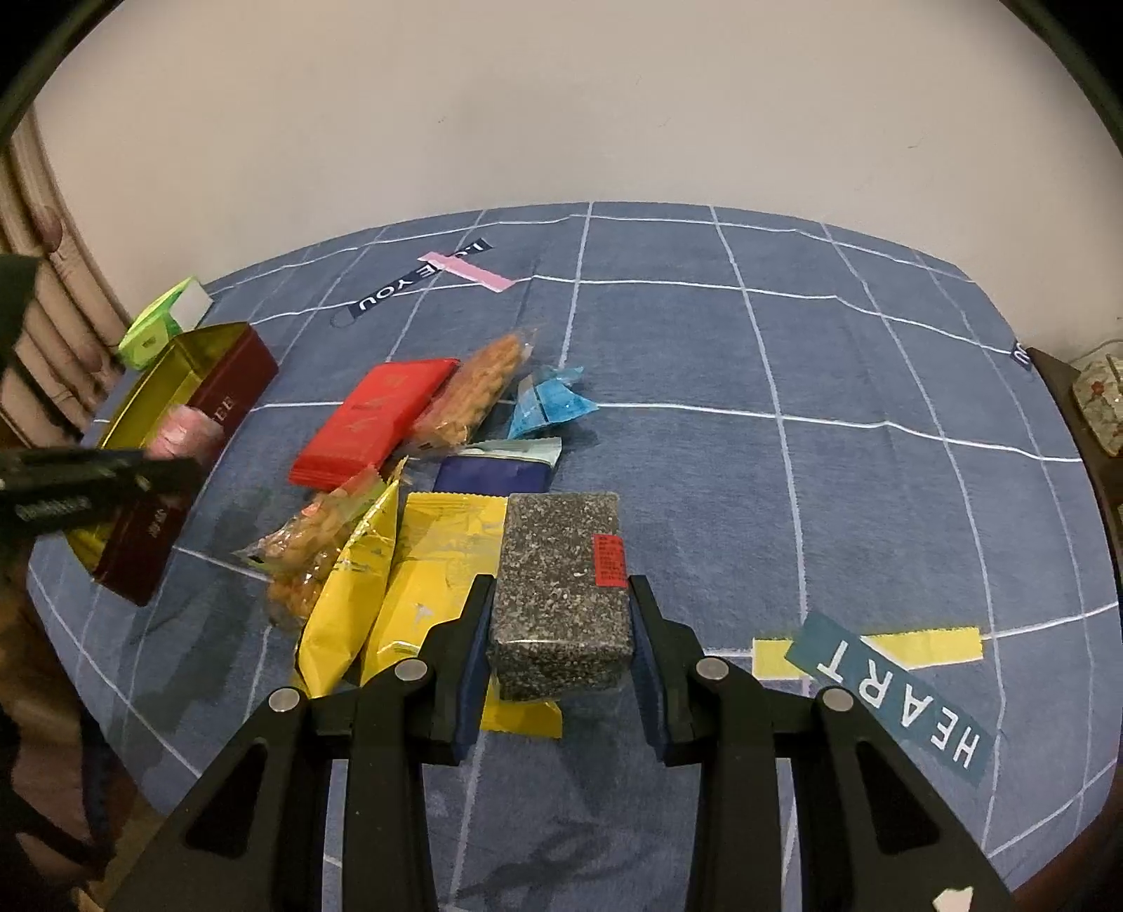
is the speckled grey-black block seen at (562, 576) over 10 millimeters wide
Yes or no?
Yes.
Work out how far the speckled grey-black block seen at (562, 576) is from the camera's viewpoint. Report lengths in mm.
108 millimeters.
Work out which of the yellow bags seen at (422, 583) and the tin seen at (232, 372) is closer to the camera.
The yellow bags.
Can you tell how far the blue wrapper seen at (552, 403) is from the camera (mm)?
202 millimeters.
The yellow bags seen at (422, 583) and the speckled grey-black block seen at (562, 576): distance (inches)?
2.6 inches.
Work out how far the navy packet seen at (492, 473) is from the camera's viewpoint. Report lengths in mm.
196 millimeters.
